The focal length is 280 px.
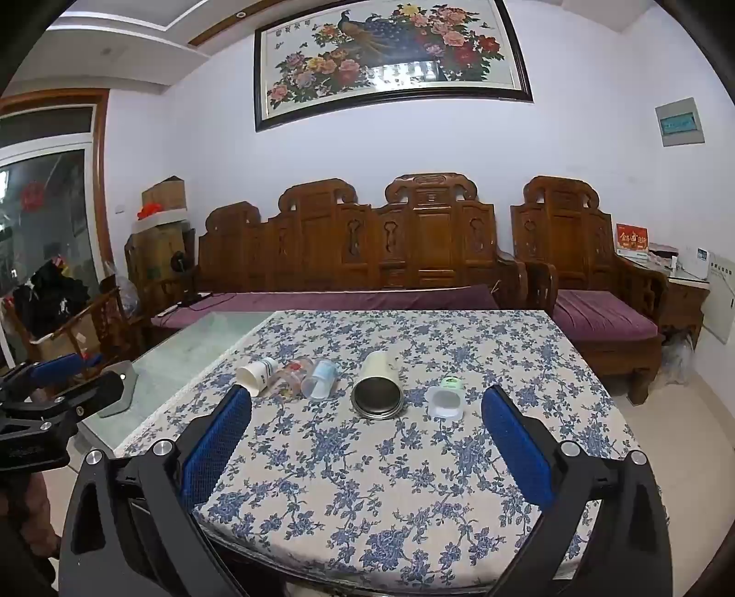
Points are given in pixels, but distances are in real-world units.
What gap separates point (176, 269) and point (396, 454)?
6.685ft

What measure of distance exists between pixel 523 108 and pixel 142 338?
2.976 metres

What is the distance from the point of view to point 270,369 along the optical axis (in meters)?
0.605

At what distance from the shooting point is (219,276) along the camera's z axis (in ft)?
6.347

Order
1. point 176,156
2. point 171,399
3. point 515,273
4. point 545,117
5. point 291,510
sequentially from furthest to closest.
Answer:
1. point 176,156
2. point 545,117
3. point 515,273
4. point 171,399
5. point 291,510

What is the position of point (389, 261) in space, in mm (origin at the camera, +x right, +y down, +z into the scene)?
(133, -277, 1596)

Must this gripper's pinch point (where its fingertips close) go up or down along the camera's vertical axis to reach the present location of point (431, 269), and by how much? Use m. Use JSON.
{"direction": "up", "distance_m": 0.261}

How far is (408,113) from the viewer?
1.367 meters

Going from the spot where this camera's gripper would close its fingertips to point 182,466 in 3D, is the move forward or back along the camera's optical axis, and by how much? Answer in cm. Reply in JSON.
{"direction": "back", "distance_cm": 6.8}

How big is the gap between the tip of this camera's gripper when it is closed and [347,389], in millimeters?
472

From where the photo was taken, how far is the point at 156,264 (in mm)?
1661

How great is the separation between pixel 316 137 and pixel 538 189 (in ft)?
4.534

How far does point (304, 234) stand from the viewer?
171.4cm

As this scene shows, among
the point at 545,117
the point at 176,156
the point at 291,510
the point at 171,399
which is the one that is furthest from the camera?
the point at 176,156

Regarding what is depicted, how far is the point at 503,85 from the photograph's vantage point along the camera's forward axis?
1133 millimetres

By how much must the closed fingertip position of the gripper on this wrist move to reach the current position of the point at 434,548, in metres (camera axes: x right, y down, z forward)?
(0.081, 0.248, 0.112)

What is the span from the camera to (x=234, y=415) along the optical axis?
0.315ft

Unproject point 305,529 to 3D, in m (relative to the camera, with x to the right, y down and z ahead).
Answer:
(-0.079, 0.285, 0.279)

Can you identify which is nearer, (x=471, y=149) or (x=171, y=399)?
(x=171, y=399)

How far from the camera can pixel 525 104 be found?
115.0cm

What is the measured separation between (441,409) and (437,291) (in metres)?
1.067

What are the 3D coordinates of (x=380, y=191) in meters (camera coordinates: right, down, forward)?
(0.081, -0.697, 1.573)

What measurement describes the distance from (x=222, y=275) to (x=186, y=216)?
0.717 meters

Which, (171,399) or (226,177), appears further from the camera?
(226,177)

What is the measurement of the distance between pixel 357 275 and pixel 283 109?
126.7cm

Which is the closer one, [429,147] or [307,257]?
[429,147]

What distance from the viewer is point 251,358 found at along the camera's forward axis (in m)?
0.731
